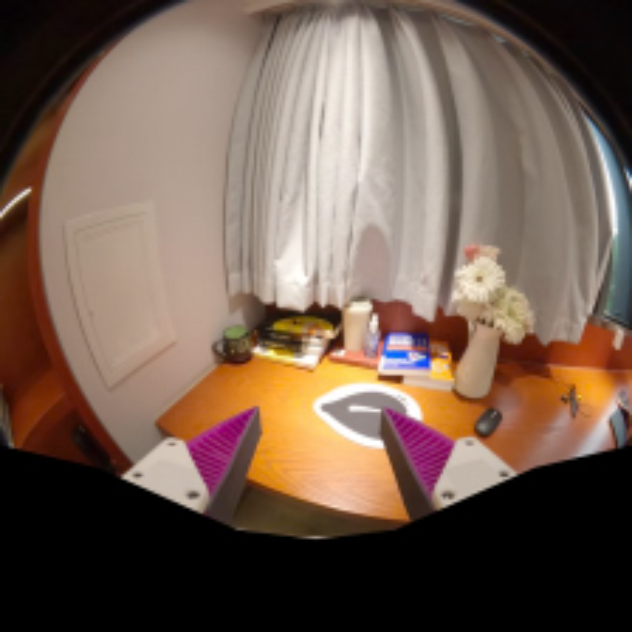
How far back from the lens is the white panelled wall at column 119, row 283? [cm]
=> I'd estimate 38.2 centimetres.
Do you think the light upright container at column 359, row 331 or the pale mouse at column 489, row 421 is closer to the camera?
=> It's the pale mouse.
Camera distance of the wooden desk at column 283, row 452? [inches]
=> Depth: 17.9 inches.
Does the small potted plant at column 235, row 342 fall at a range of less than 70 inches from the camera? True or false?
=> true
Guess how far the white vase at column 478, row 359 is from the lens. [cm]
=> Roughly 53.3 centimetres from the viewpoint.
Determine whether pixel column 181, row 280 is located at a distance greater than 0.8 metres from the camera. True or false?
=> false
